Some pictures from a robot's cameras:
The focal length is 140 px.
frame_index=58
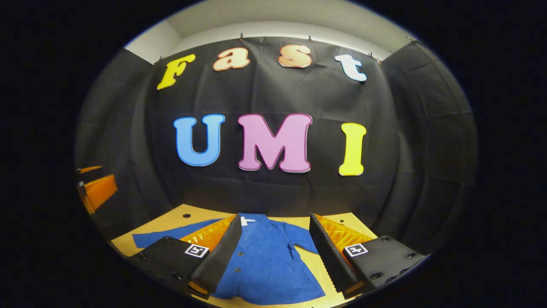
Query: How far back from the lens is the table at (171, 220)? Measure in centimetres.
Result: The camera is 49.1 cm from the table at (171, 220).
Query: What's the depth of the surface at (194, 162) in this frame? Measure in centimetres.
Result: About 60.8 cm.
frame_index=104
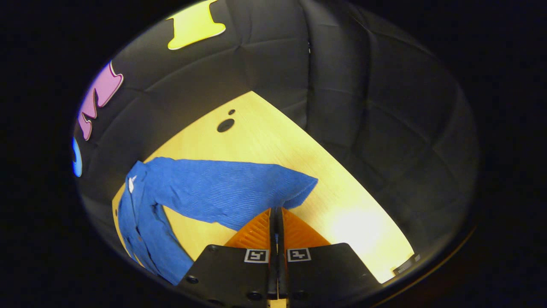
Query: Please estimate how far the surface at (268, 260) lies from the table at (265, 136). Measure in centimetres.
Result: Roughly 26.1 cm.
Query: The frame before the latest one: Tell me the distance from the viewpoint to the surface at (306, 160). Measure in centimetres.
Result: It's 60.6 cm away.
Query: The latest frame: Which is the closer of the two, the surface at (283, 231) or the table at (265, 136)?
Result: It's the surface at (283, 231).
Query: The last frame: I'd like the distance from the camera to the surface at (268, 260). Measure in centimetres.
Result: Roughly 5.5 cm.
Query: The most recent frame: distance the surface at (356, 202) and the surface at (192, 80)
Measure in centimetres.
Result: Close to 49.7 cm.
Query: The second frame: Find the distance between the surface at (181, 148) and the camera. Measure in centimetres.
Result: I'd estimate 32.9 cm.
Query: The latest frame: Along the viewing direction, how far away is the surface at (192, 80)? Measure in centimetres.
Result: The depth is 28.0 cm.
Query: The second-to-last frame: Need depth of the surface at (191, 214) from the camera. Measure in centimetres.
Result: Depth: 60.4 cm.
